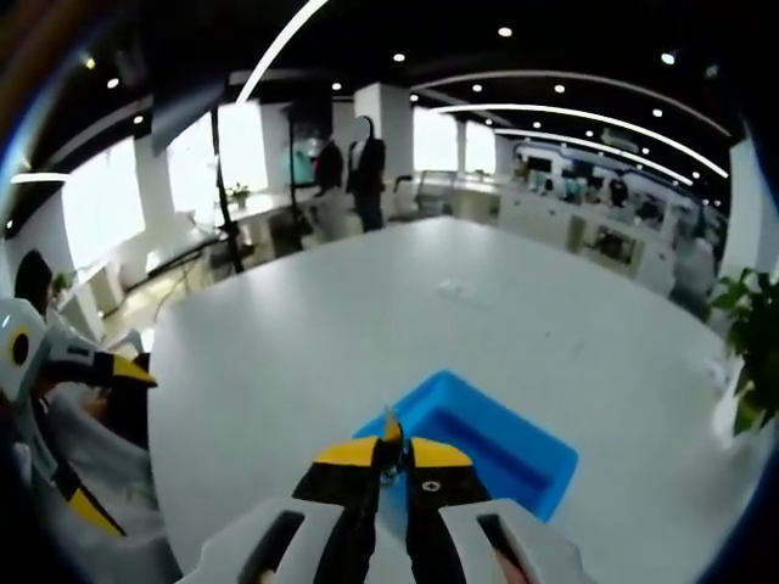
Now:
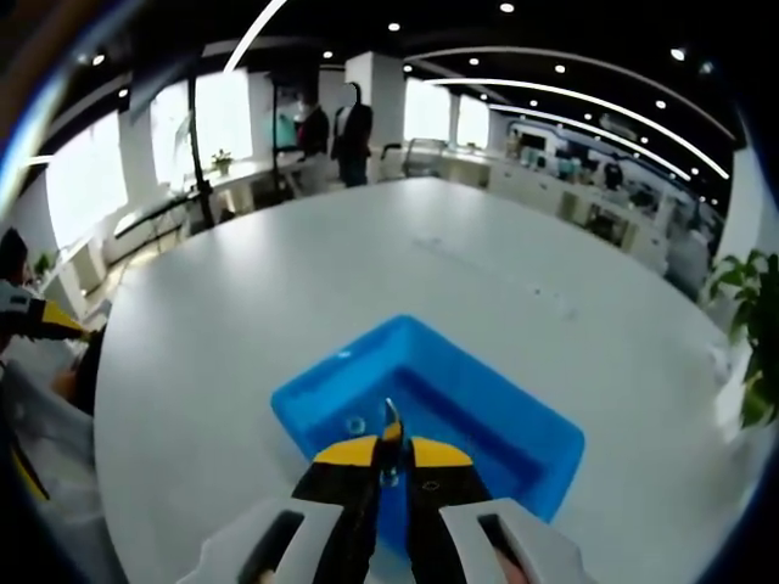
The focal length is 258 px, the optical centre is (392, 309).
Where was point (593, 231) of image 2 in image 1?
[602, 251]
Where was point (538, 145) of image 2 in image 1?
[544, 168]
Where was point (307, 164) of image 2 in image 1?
[324, 200]
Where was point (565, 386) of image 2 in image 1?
[568, 415]
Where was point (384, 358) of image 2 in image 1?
[428, 403]
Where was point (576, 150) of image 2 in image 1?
[581, 168]
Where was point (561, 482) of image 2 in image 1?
[560, 486]
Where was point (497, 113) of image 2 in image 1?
[502, 137]
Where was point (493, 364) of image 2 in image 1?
[510, 401]
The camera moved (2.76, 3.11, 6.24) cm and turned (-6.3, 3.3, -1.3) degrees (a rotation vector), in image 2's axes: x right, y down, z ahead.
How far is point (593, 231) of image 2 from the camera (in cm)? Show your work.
Match in image 1: (602, 251)
Lens distortion: too large to triangulate
Depth ≈ 294.4 cm
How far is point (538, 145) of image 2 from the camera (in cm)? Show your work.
Match in image 1: (544, 168)
Lens distortion: too large to triangulate
Depth ≈ 316.8 cm
